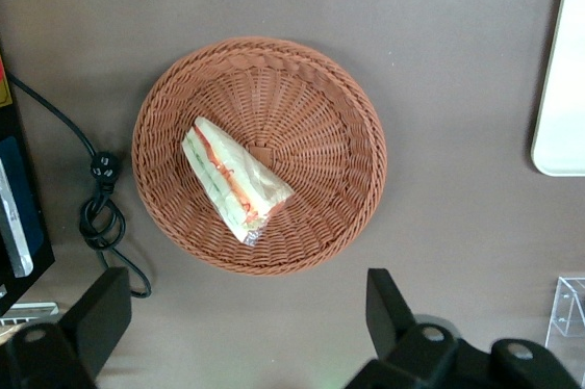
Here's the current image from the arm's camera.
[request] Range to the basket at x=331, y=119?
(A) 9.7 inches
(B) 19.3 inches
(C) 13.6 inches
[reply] (B) 19.3 inches
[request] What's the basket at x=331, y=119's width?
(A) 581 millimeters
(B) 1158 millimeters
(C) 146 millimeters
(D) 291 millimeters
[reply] (D) 291 millimeters
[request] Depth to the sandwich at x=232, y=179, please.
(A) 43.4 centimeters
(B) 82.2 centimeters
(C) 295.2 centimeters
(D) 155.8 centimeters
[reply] (A) 43.4 centimeters
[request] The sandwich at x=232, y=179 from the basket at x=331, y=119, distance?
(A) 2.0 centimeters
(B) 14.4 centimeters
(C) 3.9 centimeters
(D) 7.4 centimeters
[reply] (B) 14.4 centimeters
